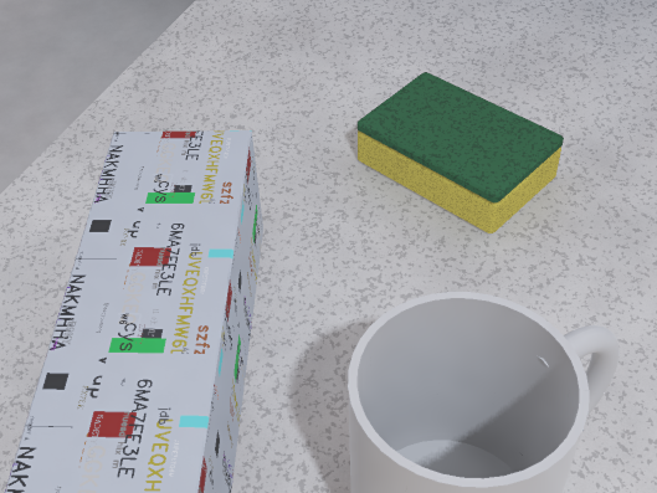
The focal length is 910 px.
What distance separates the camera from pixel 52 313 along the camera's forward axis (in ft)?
1.49

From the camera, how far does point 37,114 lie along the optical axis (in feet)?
5.17

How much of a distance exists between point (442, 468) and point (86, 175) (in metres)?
0.27

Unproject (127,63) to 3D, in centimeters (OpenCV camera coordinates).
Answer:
(-37.1, -33.7, 166.8)

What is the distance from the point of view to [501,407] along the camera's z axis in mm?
362

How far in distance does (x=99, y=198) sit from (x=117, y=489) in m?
0.15

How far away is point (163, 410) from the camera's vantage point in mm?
331

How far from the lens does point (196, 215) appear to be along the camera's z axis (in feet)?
1.31

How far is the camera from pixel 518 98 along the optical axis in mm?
559

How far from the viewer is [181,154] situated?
430 millimetres

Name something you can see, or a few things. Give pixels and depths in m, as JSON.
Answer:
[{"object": "box", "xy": [144, 381], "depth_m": 0.340}, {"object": "sponge", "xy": [458, 150], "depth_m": 0.485}, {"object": "mug", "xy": [466, 421], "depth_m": 0.380}]

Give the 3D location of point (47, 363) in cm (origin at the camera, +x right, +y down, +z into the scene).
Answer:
(-10.9, 4.5, 34.7)

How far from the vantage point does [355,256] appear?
47.5cm
